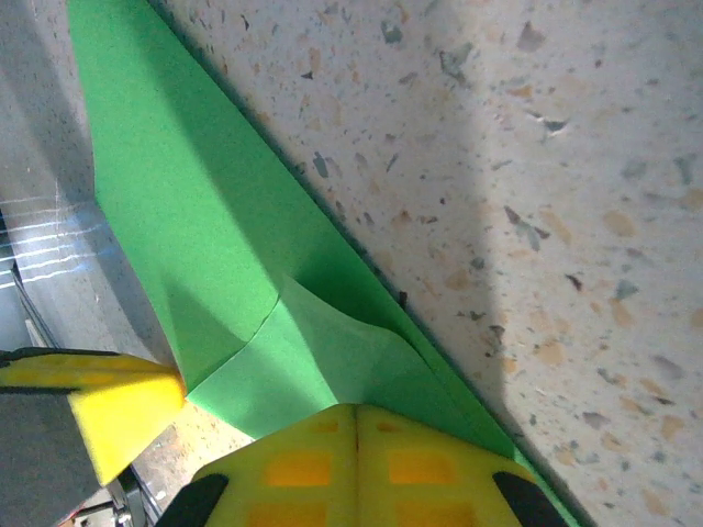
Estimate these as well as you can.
Let me know whether point (309, 352) is farther from the camera than 20 cm. Return a boolean. False
What distance separates point (300, 315) from the camera? The camera is 9.7 cm from point (300, 315).
Which one is closer to the lens, point (425, 445) or point (86, 472), in this image? Point (425, 445) is nearer.
How far is point (324, 382) from where the picture was taken? It's 9.9 cm away.
Which object, point (395, 98) or point (70, 309), has more distance to the camera? Point (70, 309), by depth.
